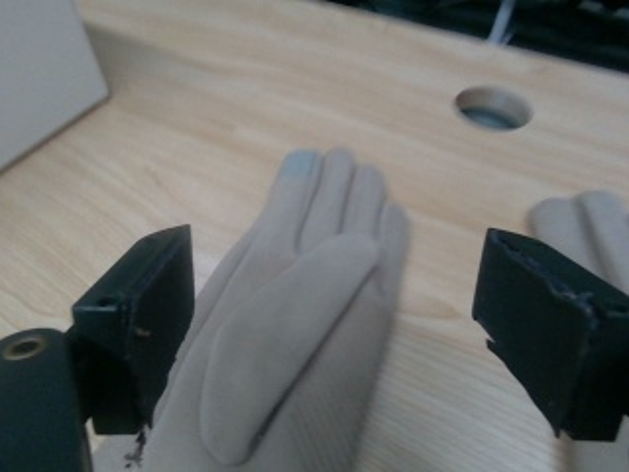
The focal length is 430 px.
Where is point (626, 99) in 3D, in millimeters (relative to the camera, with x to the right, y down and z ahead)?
(214, -94, 304)

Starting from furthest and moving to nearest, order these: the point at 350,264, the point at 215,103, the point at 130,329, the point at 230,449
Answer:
1. the point at 215,103
2. the point at 350,264
3. the point at 230,449
4. the point at 130,329

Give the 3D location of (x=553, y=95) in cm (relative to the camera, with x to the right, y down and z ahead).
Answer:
(16.7, -9.9, 30.7)

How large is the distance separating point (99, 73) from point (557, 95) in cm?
31.6

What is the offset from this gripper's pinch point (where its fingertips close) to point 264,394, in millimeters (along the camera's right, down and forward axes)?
(-23, 57, 58)

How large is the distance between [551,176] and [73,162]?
0.286m

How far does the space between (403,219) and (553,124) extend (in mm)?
136

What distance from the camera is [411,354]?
185 millimetres

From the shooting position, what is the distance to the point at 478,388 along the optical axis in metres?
0.177

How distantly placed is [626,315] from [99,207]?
23.7cm

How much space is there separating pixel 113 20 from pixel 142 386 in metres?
0.391

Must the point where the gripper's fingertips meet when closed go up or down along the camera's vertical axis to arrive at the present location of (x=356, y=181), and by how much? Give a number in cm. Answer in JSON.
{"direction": "up", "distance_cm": 3.8}

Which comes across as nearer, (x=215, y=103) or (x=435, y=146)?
(x=435, y=146)

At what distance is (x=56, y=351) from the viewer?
0.205ft

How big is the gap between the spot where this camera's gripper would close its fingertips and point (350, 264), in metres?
0.090

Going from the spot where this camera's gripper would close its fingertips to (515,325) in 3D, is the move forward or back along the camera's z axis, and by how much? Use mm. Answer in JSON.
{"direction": "back", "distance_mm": 26}

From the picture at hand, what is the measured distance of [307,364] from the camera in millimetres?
178

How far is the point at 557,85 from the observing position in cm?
31.5

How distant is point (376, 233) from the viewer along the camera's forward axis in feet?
0.740

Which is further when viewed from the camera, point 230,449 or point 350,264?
point 350,264

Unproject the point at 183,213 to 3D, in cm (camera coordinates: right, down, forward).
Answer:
(-7.2, -1.2, 23.1)

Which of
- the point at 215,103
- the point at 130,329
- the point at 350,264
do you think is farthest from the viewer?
the point at 215,103

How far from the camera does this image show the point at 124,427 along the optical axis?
7.2cm

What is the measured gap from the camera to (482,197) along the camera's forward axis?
0.800 feet

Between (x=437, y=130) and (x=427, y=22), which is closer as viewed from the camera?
(x=437, y=130)

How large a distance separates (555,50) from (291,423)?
169.6cm

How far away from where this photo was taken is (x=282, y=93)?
0.303 m
